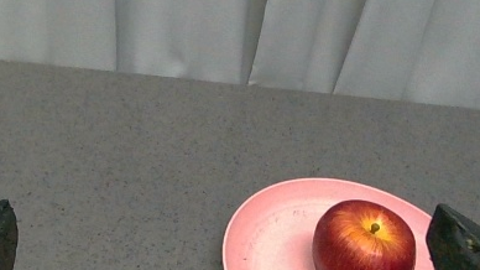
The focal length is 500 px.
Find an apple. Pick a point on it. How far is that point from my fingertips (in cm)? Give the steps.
Where the fingertips would meet: at (222, 218), depth ≈ 10.2 cm
Apple: at (364, 244), depth ≈ 38.1 cm
Ahead = object depth − fingertip depth = 38.1 − 10.2 = 27.9 cm
Right of the fingertips ≈ 13.8 cm
Down from the fingertips ≈ 7.1 cm
Total distance = √(ahead² + right² + down²) = √(27.9² + 13.8² + 7.1²) = 31.9 cm
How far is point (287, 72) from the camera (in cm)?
72.6
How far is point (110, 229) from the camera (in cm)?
48.1
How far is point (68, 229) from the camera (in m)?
0.479
